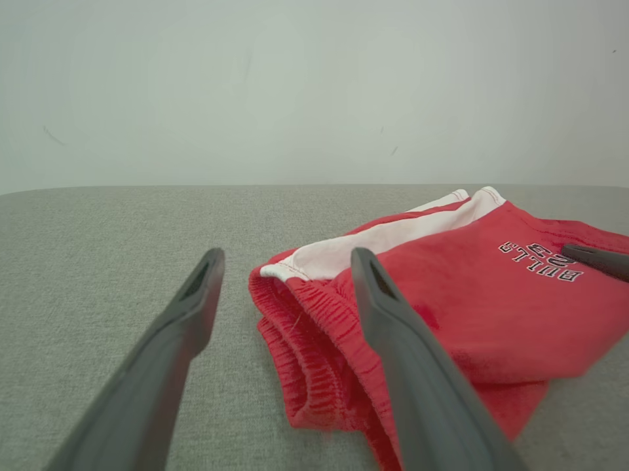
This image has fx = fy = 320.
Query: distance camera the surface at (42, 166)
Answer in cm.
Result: Around 45.9 cm.
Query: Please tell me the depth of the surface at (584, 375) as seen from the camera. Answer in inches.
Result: 7.6 in from the camera.
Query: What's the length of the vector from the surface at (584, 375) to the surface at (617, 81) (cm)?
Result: Around 66.0 cm, point to point.
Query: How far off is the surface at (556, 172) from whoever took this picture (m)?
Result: Around 0.667 m.
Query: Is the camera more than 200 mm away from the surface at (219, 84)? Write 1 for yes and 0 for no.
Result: 1
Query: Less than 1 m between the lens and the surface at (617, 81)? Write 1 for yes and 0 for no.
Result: 1
